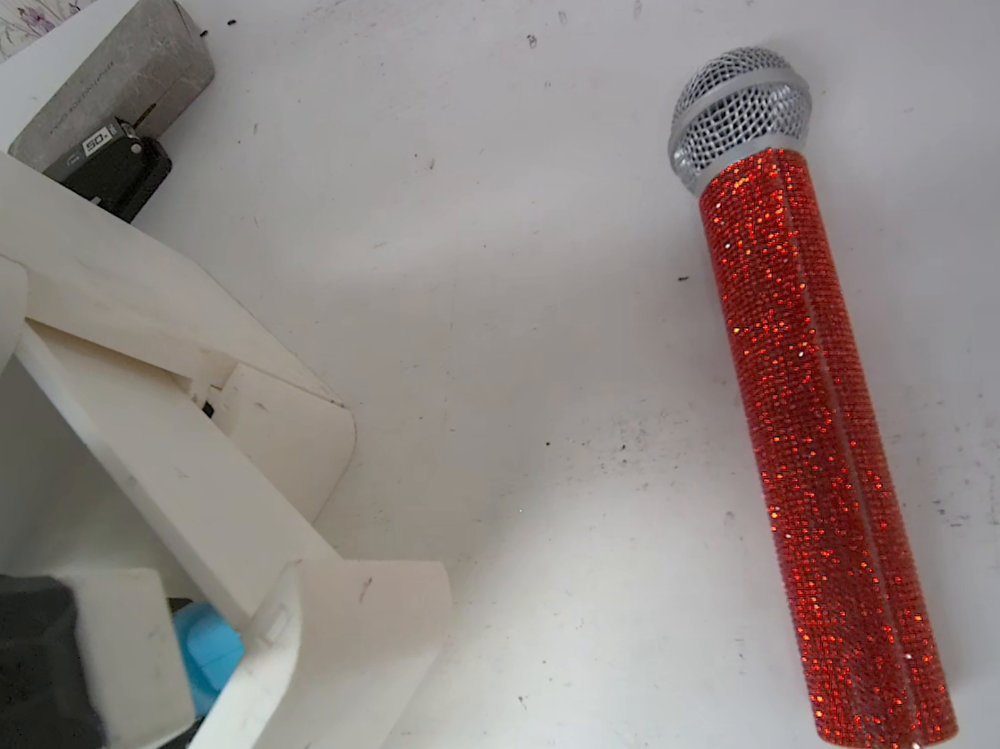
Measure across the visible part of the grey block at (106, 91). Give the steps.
Real size ≈ 6.8 cm
Edge pixels: (79, 67), (157, 136)
Size in the image = √((157 - 79)² + (136 - 67)²) = 104 px
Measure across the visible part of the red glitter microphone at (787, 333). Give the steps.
Real size ≈ 22.5 cm
Edge pixels: (723, 55), (884, 748)
Size in the image = √((884 - 723)² + (748 - 55)²) = 711 px
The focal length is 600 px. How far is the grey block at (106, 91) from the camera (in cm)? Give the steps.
Depth = focal length × real size / size in the image = 600 × 6.8 / 104 = 39.2 cm
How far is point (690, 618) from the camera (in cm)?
23.4
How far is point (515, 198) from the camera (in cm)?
29.9
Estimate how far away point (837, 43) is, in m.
0.25
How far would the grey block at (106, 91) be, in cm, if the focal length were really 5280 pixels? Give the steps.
Depth = focal length × real size / size in the image = 5280 × 6.8 / 104 = 345.2 cm
